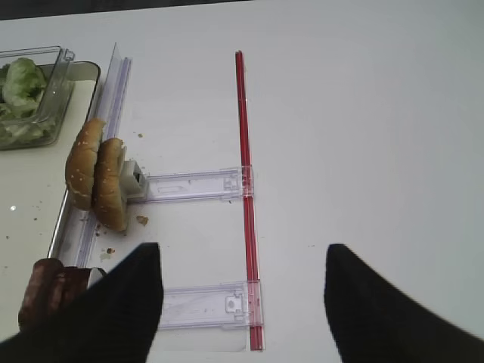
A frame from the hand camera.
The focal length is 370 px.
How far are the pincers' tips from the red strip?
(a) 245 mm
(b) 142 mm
a

